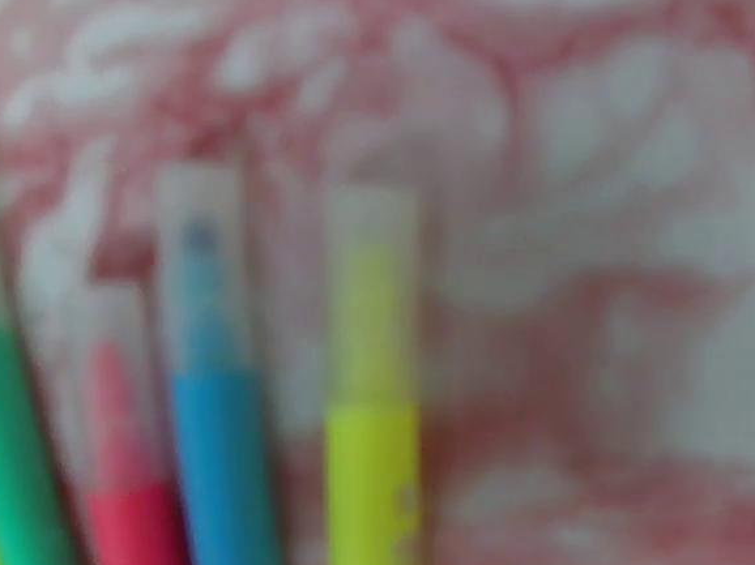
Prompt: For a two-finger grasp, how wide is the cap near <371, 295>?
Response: Somewhere near 1.5cm.

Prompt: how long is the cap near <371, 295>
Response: Probably 3.8cm.

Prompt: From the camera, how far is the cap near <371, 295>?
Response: I'd estimate 15.0cm.

